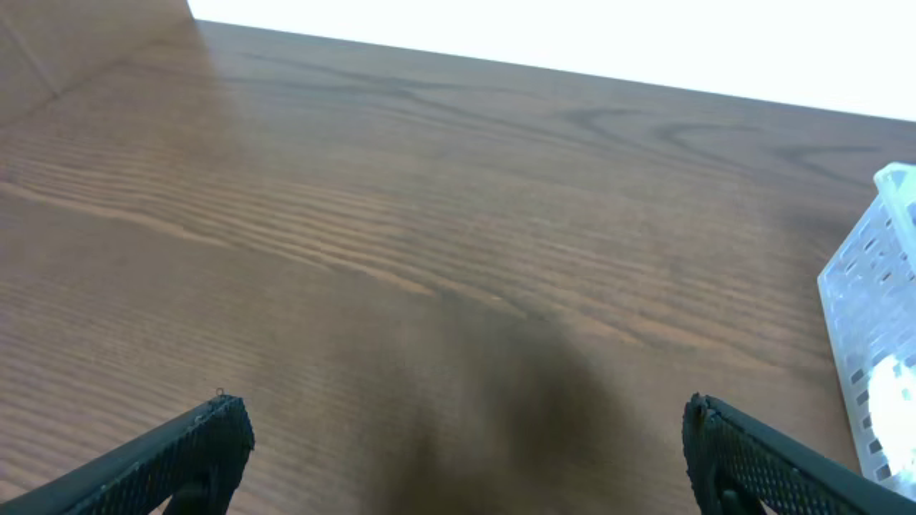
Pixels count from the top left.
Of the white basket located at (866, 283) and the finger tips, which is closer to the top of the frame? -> the white basket located at (866, 283)
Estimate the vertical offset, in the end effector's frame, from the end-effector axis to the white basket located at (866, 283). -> down: 62 millimetres
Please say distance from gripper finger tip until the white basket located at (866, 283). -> 303 millimetres
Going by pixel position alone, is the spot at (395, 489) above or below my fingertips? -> below
